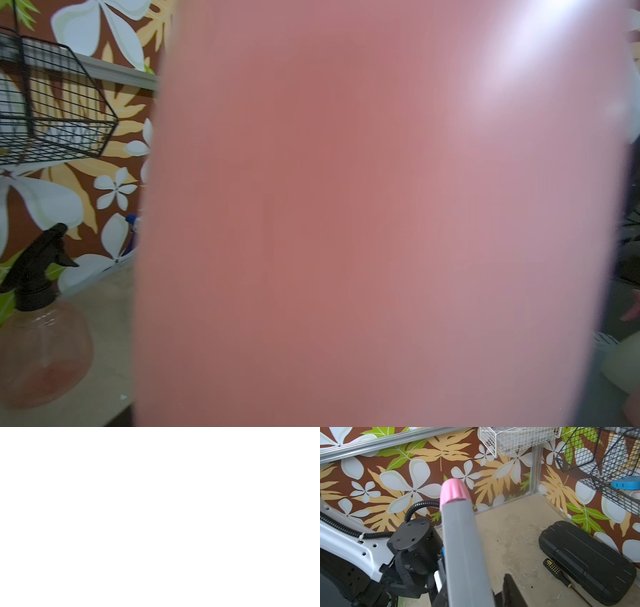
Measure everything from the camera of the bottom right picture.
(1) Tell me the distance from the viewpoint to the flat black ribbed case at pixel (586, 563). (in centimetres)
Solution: 46.2 cm.
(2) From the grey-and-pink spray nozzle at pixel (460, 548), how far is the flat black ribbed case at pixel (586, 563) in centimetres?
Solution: 54.2 cm.
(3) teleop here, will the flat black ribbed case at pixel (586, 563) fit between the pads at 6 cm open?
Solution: No.
